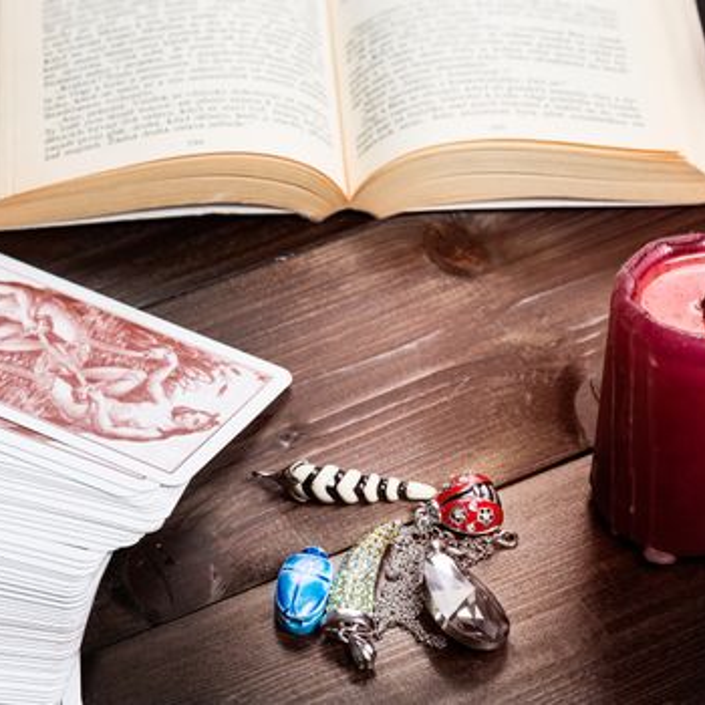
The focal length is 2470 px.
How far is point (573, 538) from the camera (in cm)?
66.2
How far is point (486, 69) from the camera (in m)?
0.78
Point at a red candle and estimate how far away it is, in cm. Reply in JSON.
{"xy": [695, 393], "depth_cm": 61.0}
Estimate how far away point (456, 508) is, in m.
0.66
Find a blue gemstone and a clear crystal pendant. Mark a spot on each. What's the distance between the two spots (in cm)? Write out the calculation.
Blue gemstone: at (303, 591), depth ≈ 64.1 cm
Clear crystal pendant: at (462, 603), depth ≈ 63.0 cm
Difference across the image ≈ 4.1 cm
Depth difference = 64.1 - 63.0 = 1.1 cm
Distance = √(difference across the image² + depth difference²) = √(4.1² + 1.1²) = 4.2 cm
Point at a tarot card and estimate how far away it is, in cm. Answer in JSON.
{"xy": [65, 361], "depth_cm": 70.2}
